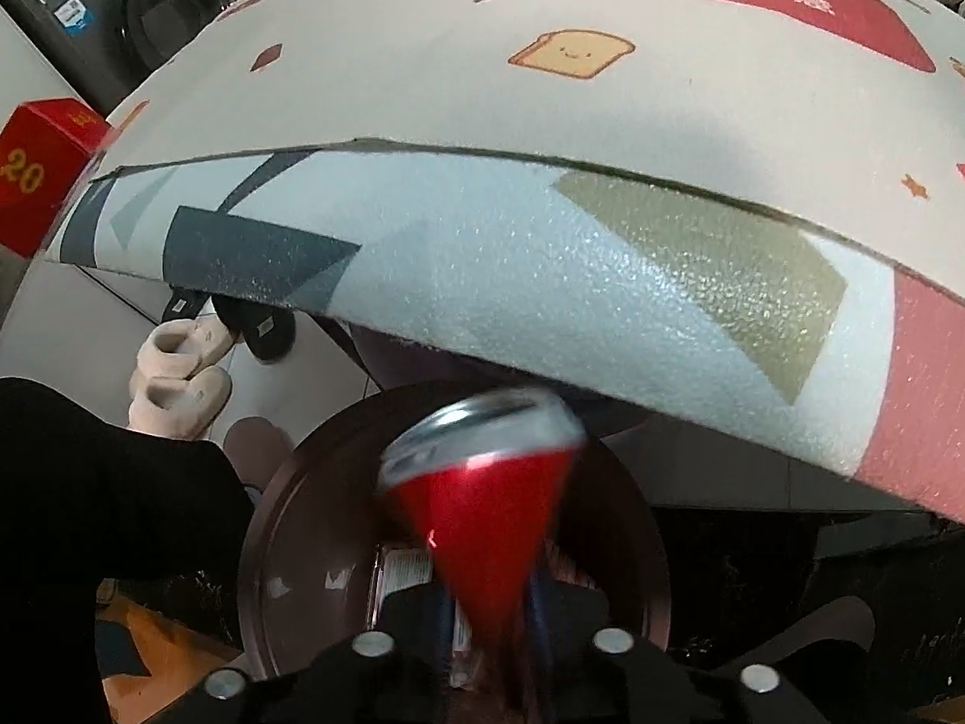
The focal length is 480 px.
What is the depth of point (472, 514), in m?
0.10
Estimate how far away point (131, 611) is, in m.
0.66
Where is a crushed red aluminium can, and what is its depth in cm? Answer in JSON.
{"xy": [478, 474], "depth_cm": 10.0}
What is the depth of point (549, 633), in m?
0.09
